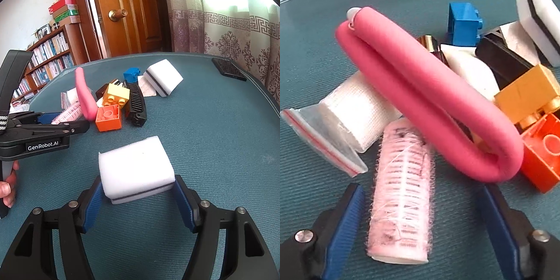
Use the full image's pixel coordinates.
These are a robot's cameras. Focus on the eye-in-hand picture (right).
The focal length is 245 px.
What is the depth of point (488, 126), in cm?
9.3
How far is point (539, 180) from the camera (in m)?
0.115
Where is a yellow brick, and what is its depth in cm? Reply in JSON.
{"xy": [530, 88], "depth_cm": 11.4}
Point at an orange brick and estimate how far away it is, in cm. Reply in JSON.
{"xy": [550, 156], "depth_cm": 11.3}
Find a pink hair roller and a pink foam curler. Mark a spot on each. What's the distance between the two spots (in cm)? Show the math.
Pink hair roller: pixel (401, 196), depth: about 10.0 cm
Pink foam curler: pixel (427, 96), depth: about 10.0 cm
Gap across the image: about 4.3 cm
Depth gap = 10.0 - 10.0 = 0.0 cm
Total distance = sqrt(gap across the image^2 + depth gap^2) = sqrt(4.3^2 + 0.0^2) = 4.3 cm
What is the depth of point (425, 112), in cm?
10.7
